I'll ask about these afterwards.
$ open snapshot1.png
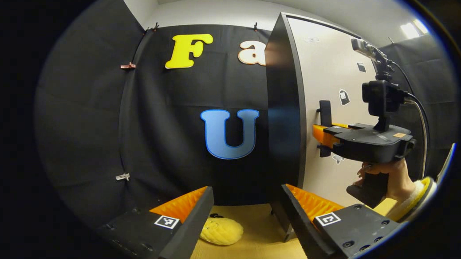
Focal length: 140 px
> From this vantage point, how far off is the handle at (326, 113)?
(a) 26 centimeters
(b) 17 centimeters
a
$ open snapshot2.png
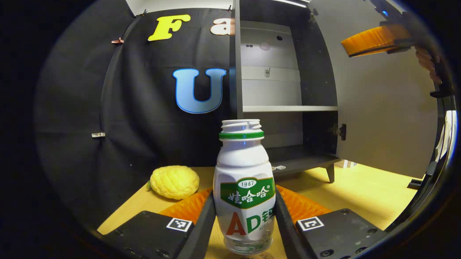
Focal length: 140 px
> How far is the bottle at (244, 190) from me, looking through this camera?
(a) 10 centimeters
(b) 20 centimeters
a
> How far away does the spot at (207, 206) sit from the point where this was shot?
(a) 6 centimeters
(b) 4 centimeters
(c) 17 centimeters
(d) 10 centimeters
d
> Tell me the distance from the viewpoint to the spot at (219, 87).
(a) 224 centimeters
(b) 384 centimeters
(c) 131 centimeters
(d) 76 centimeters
d
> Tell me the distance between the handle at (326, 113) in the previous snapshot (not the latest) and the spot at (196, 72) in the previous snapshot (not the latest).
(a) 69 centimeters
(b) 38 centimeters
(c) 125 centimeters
a
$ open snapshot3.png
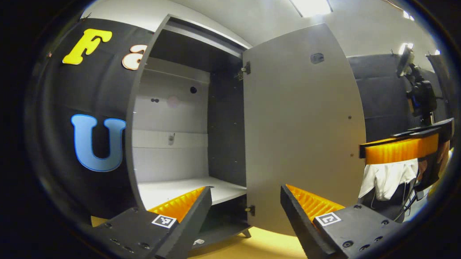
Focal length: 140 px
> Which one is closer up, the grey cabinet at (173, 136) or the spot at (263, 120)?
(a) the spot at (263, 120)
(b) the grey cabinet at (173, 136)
a
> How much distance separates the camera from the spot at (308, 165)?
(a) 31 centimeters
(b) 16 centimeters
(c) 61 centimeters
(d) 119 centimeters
a
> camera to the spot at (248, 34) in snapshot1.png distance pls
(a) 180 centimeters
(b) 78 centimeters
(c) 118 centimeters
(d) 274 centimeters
b
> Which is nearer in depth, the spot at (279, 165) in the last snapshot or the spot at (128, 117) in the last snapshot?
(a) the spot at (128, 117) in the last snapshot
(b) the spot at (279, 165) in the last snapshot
a
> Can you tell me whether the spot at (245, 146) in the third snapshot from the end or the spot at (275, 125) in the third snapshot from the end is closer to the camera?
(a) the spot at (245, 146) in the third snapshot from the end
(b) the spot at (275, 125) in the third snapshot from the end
b
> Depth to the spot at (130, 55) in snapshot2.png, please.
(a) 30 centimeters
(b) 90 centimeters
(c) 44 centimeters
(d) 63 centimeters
d
